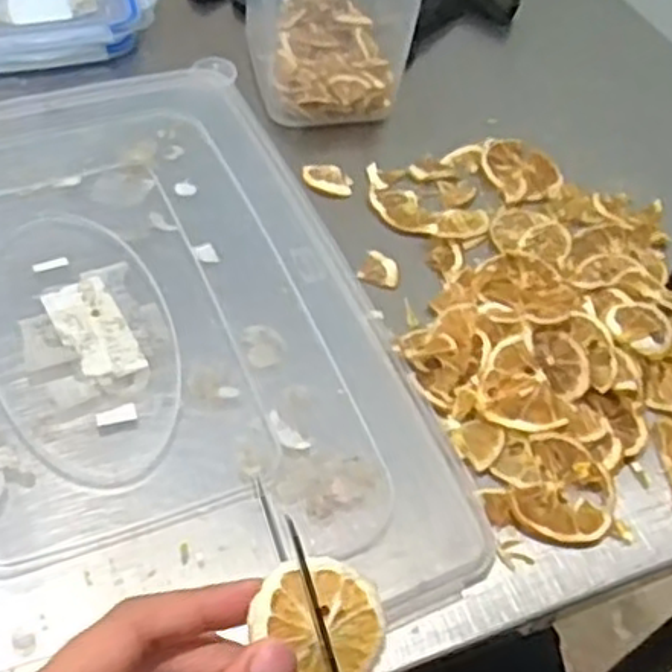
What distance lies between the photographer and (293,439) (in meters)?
0.406

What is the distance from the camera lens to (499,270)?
0.480m

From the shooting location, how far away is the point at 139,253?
457 mm

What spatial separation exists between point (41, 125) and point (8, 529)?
257mm

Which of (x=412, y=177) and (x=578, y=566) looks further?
(x=412, y=177)

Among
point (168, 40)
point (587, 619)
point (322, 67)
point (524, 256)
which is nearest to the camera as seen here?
point (524, 256)

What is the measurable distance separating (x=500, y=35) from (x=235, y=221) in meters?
0.277

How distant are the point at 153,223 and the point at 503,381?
7.79 inches

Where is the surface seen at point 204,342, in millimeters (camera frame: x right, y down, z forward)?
(-64, 3, 430)

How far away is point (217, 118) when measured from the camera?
528 mm

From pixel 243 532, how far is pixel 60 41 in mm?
336

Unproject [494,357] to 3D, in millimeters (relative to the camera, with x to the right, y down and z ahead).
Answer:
(74, 10, 432)

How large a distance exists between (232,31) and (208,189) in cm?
17.4

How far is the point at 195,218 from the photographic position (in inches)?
18.74

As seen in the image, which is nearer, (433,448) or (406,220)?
(433,448)

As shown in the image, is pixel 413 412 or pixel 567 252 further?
pixel 567 252

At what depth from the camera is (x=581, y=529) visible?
402 millimetres

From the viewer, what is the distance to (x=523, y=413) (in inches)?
16.69

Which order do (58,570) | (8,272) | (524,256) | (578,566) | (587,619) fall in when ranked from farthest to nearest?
(587,619) → (524,256) → (8,272) → (578,566) → (58,570)

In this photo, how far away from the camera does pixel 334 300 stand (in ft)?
1.500

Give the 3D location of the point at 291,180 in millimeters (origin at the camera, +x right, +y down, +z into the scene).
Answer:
(-25, -89, 509)

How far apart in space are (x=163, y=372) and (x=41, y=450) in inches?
2.63

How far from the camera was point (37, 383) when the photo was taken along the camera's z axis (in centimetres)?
40.5
